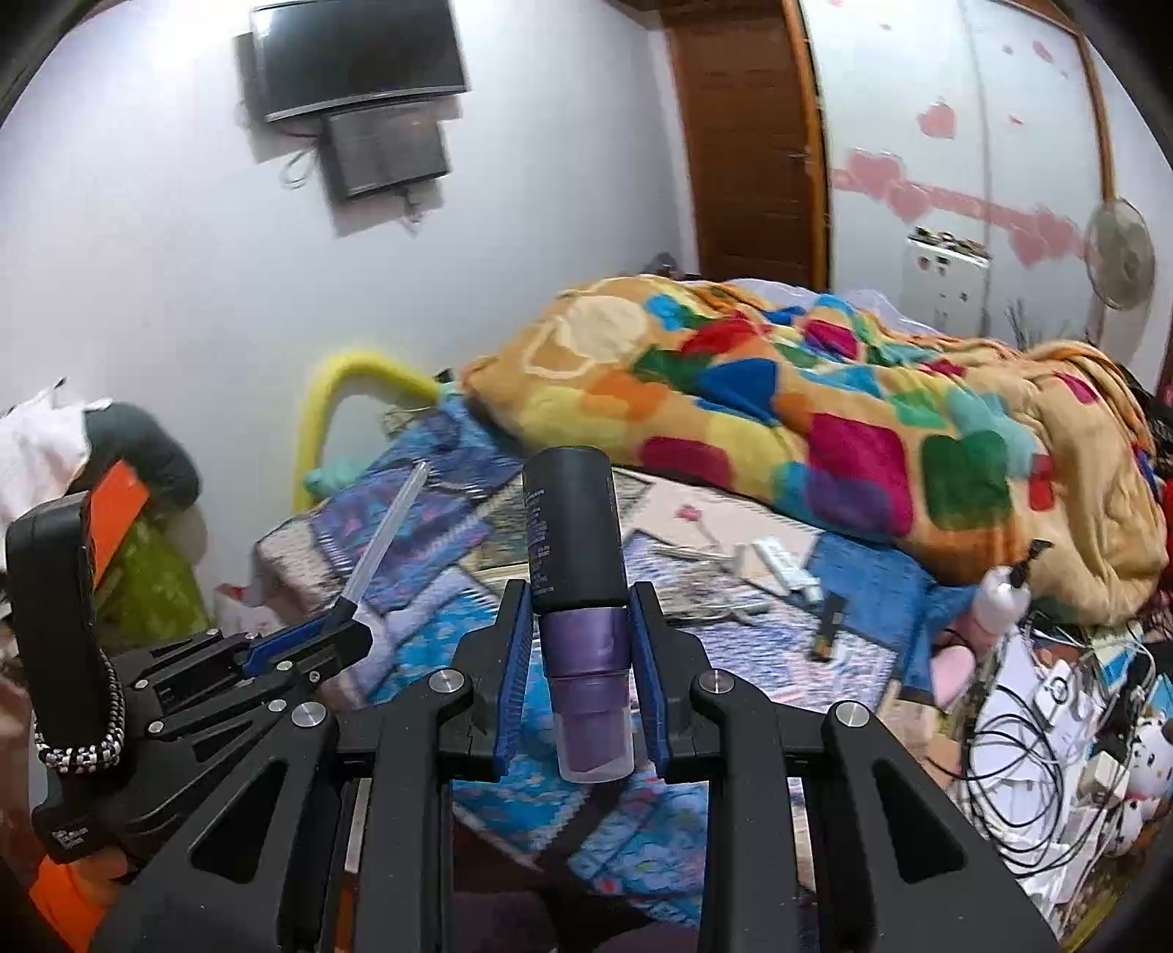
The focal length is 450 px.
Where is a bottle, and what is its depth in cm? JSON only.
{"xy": [572, 514], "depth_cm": 11.4}
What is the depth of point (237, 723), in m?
0.100
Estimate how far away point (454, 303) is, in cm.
146.1
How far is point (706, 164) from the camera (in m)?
2.173
